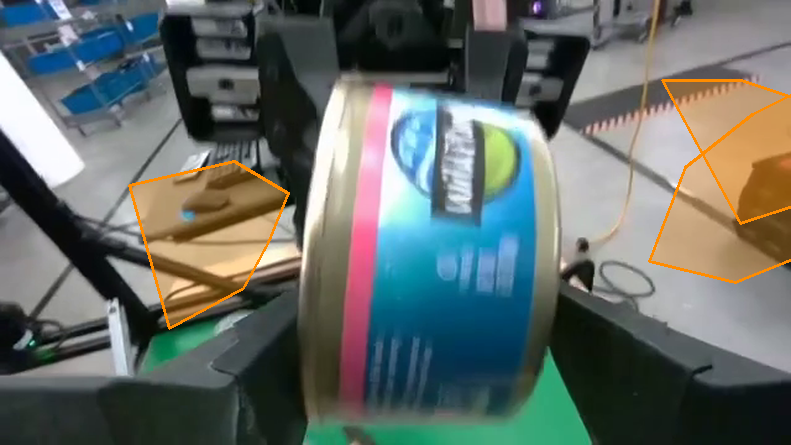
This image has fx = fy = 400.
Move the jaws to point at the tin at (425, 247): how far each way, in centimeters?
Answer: 0.6 left, 2.5 up
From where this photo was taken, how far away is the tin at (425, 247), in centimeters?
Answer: 7.7
